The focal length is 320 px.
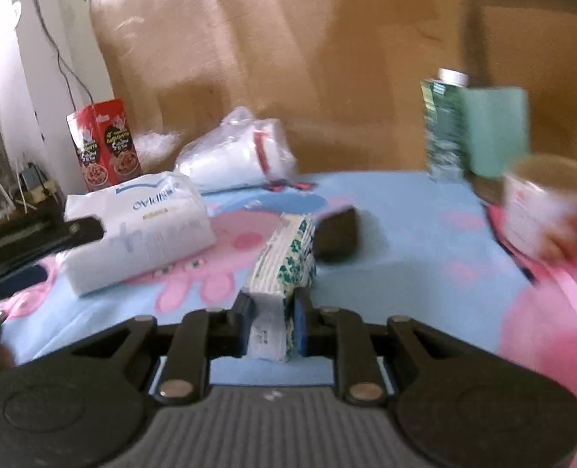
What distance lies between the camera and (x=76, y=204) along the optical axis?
0.824 feet

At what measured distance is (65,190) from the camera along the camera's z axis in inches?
26.32

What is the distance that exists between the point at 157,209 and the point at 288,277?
7.30 inches

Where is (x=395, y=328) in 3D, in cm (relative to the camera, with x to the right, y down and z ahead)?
(3.0, 2.7, 8.4)

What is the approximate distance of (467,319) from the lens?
16.1 cm

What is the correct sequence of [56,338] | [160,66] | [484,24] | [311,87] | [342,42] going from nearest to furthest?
[56,338]
[484,24]
[342,42]
[311,87]
[160,66]

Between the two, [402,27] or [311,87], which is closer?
[402,27]

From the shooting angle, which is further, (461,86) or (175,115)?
(175,115)

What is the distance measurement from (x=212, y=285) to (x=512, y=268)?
226 millimetres

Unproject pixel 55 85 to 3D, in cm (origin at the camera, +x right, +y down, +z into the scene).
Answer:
(-59.1, -37.4, 59.0)

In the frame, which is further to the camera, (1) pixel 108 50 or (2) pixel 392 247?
(1) pixel 108 50

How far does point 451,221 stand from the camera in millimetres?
261

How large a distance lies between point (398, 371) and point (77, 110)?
89.7 cm

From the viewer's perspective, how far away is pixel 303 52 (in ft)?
1.368

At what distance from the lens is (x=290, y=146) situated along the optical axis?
1.664 feet

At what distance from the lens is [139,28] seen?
0.501 metres

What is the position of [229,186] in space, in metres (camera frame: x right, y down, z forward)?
(-0.081, -0.066, 0.438)

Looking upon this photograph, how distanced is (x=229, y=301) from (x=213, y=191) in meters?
0.257

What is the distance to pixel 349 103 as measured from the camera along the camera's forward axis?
43.2cm

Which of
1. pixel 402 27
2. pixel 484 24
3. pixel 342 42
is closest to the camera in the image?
pixel 484 24

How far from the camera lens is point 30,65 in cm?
51.7

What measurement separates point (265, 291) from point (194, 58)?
525 millimetres

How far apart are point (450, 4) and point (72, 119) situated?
2.104 ft
